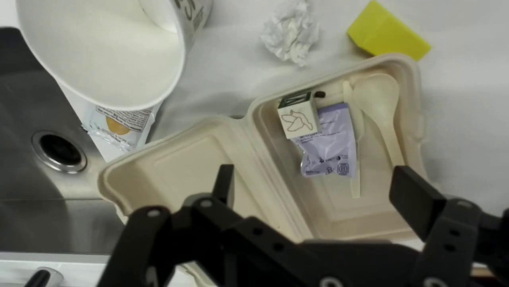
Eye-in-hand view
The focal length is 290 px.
The breadth of the white block at (297, 107) is about 0.03 m.
Depth comparison of the yellow block at (379, 33) and the white block at (297, 107): the farther is the white block.
